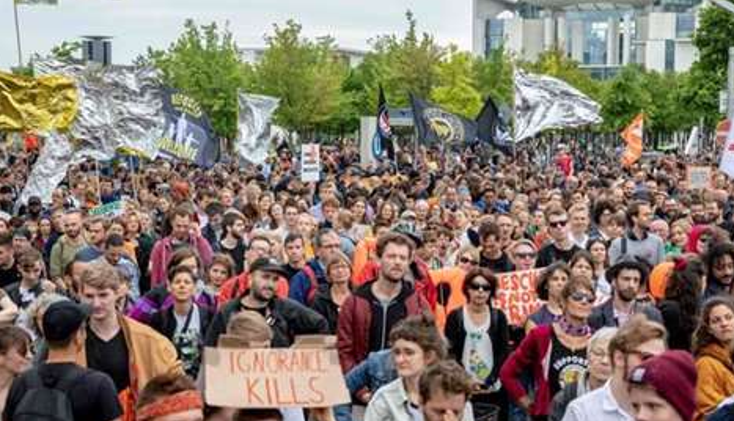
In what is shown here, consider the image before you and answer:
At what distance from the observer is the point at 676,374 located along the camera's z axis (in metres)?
3.98

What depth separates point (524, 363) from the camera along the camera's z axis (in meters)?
7.55

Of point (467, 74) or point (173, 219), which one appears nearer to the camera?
point (173, 219)

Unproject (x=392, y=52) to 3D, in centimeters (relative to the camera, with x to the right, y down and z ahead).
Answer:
(116, -726, 5961)

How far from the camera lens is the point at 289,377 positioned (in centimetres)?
492

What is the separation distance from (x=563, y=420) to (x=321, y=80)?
52.7m

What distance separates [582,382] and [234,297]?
3.39 m

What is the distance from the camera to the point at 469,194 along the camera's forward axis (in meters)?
20.2

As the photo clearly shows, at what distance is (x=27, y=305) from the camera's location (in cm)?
977

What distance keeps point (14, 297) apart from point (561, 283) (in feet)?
14.0

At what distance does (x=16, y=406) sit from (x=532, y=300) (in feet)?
17.2

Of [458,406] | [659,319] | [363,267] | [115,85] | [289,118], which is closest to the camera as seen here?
[458,406]

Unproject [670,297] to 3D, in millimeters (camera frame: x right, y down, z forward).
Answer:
(1962, 564, 8342)

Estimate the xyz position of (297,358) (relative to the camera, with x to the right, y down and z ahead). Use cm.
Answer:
(-27, 57, 499)

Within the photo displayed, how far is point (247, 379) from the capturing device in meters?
4.83

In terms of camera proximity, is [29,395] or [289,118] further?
[289,118]

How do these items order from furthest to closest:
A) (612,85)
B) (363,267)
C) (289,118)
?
(612,85) > (289,118) > (363,267)

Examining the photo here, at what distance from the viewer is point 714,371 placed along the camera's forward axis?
6064 mm

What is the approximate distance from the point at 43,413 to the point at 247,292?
2.86 metres

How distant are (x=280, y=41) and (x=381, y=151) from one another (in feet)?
102

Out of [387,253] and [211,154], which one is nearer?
[387,253]

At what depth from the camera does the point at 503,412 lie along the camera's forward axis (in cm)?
876

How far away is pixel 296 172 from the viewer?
32.2 meters
